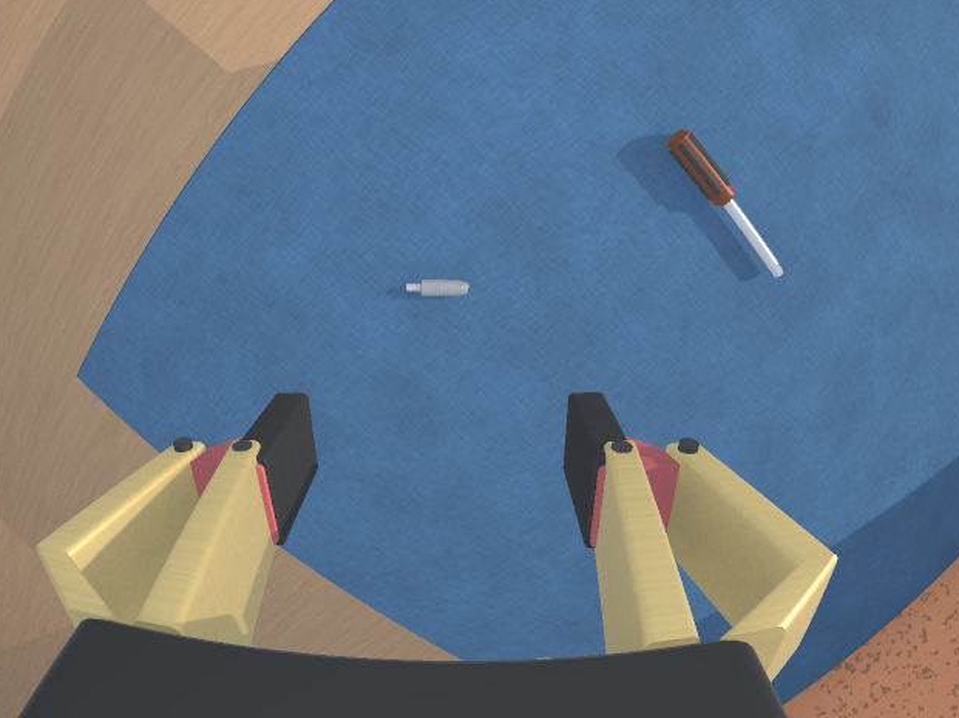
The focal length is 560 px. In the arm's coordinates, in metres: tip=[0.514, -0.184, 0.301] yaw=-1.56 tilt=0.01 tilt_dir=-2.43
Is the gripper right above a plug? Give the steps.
Plug: at (439, 287)
Going straight down, the gripper lands at: (457, 259)
Gap right in the picture ≈ -0.012 m
Gap up in the picture ≈ -0.018 m
Picture right, in the arm's axes = (cos(yaw), sin(yaw)) = (cos(-1.56), sin(-1.56)) = (0.011, -1.000)
Picture up, in the arm's axes = (-sin(yaw), cos(yaw)) = (1.000, 0.011)
Move = gap right × picture right + gap up × picture up = -0.012 × (0.011, -1.000) + (-0.018) × (1.000, 0.011) = (-0.018, 0.012) m
Target = tip + move = (0.514, -0.184) + (-0.018, 0.012) = (0.496, -0.172) m
Length of the move = √((-0.018)² + 0.012²) = 0.022 m
Lined up (within 0.02 m)? 0.022 ≥ 0.02, so no
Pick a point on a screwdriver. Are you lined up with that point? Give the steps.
Screwdriver: at (717, 189)
Going straight down, the gripper lands at: (457, 259)
Gap right in the picture ≈ 0.180 m
Gap up in the picture ≈ 0.057 m
Picture right, in the arm's axes = (cos(yaw), sin(yaw)) = (cos(-1.56), sin(-1.56)) = (0.011, -1.000)
Picture up, in the arm's axes = (-sin(yaw), cos(yaw)) = (1.000, 0.011)
Move = gap right × picture right + gap up × picture up = 0.180 × (0.011, -1.000) + 0.057 × (1.000, 0.011) = (0.059, -0.179) m
Target = tip + move = (0.514, -0.184) + (0.059, -0.179) = (0.573, -0.363) m
Length of the move = √(0.059² + (-0.179)²) = 0.188 m
Lined up (within 0.02 m)? 0.188 ≥ 0.02, so no
